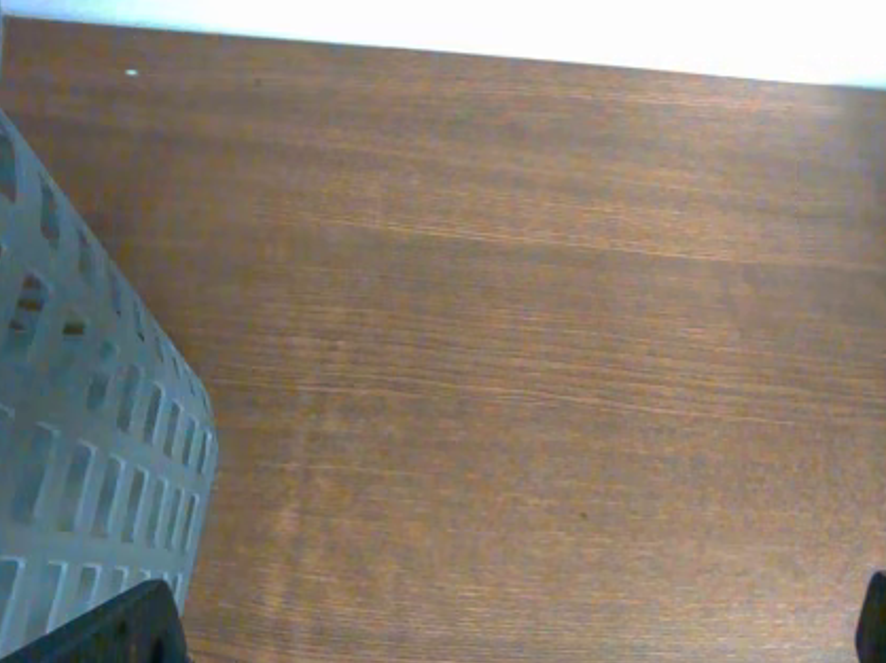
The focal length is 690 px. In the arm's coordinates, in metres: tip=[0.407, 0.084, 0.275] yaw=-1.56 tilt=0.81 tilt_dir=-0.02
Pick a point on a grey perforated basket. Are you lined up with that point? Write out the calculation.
Grey perforated basket: pixel (30, 441)
Spot straight below the gripper: (503, 625)
Gap right in the picture ≈ -0.138 m
Gap up in the picture ≈ 0.046 m
Picture right, in the arm's axes = (cos(yaw), sin(yaw)) = (cos(-1.56), sin(-1.56)) = (0.011, -1.000)
Picture up, in the arm's axes = (-sin(yaw), cos(yaw)) = (1.000, 0.011)
Move = gap right * picture right + gap up * picture up = -0.138 * (0.011, -1.000) + 0.046 * (1.000, 0.011) = (0.044, 0.139) m
New position = tip + move = (0.407, 0.084) + (0.044, 0.139) = (0.451, 0.223) m
Distance to move = sqrt(0.044^2 + 0.139^2) = 0.146 m
Lined up (within 0.02 m)? 0.146 >= 0.02, so no
